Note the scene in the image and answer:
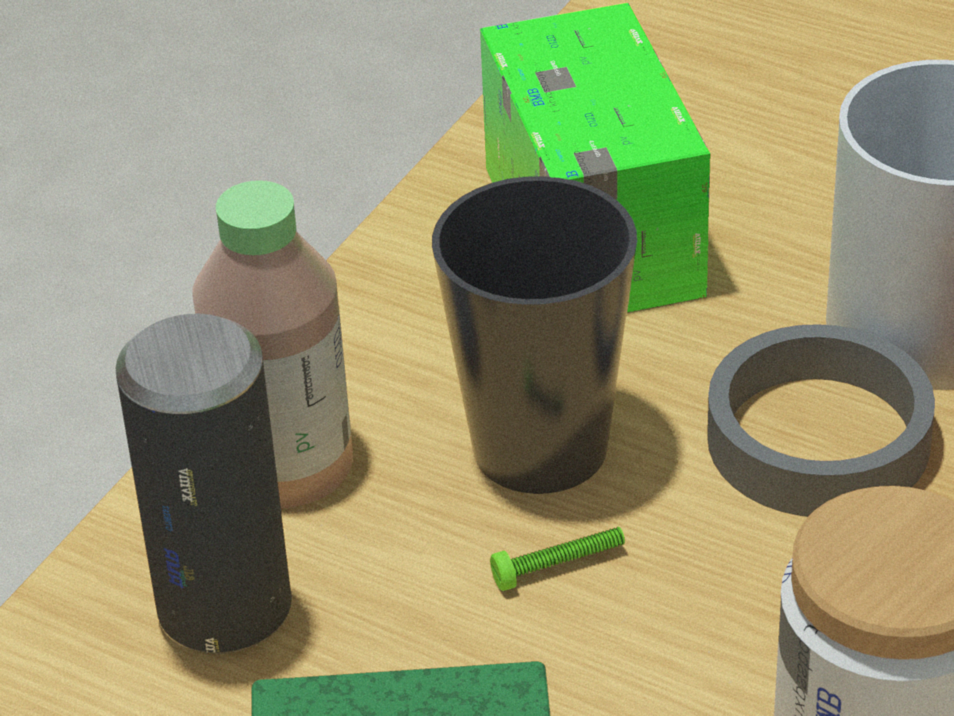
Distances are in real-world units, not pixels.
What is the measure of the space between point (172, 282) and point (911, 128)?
129.7 centimetres

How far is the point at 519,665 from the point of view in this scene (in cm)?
93.8

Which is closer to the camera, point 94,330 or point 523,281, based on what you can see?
point 523,281

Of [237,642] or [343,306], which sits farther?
[343,306]

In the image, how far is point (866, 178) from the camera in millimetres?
1049

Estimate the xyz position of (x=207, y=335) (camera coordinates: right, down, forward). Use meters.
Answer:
(-0.098, -0.008, 0.939)

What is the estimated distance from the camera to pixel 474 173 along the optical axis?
1.228 metres

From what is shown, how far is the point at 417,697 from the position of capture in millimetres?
928

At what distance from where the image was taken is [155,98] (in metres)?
2.543

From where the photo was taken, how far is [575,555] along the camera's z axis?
1.025 metres

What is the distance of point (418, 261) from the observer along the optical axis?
1180 millimetres

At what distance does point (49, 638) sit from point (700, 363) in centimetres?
30.4

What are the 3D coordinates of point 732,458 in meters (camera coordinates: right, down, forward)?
(0.104, 0.041, 1.051)

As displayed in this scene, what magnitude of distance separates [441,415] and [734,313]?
14.3cm

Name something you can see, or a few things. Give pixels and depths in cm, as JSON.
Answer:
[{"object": "cup", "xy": [537, 347], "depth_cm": 99.8}, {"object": "bolt", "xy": [551, 556], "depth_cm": 102.2}]

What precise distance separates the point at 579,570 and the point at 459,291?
0.125m

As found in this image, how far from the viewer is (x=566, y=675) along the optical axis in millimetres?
987

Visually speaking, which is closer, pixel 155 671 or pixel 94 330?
pixel 155 671
